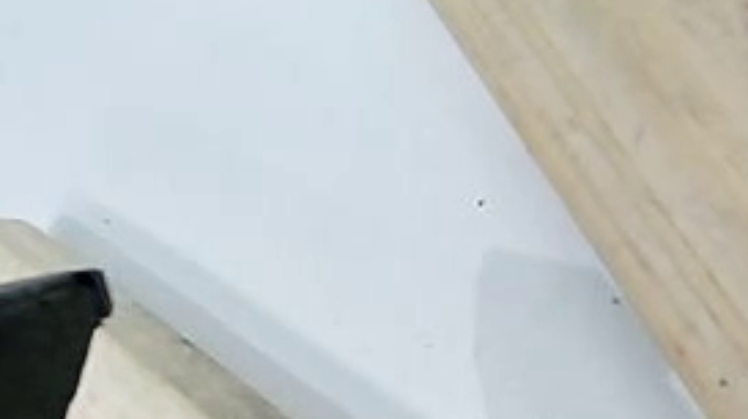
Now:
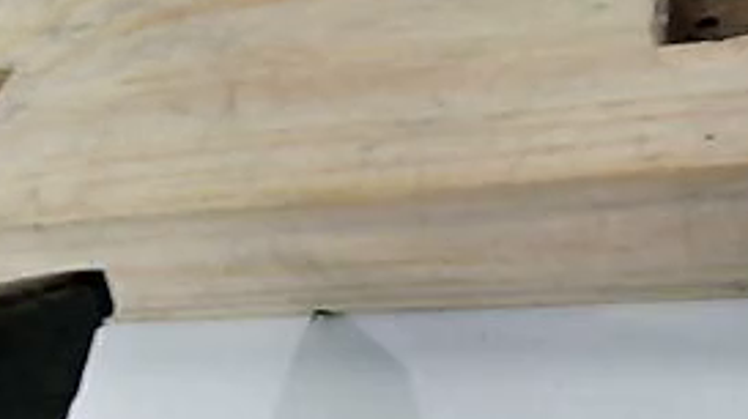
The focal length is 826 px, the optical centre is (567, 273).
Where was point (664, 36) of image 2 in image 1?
moved
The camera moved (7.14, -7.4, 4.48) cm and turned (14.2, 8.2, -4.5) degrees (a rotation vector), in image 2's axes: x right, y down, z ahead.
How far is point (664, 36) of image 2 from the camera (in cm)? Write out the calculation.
Match in image 1: it moved, so can't triangulate
Estimated depth ≈ 9.3 cm
